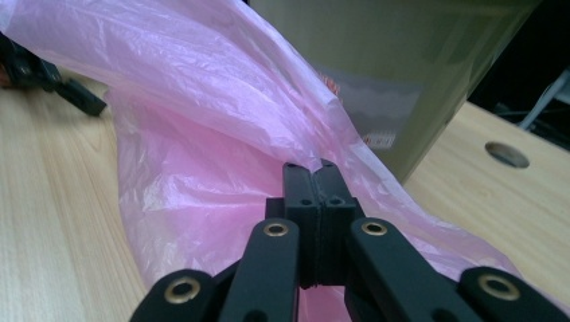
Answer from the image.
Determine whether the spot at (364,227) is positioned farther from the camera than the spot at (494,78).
no
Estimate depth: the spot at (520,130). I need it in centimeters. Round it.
40
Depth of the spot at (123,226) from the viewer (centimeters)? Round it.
22
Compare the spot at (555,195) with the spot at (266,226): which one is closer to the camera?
spot at (266,226)
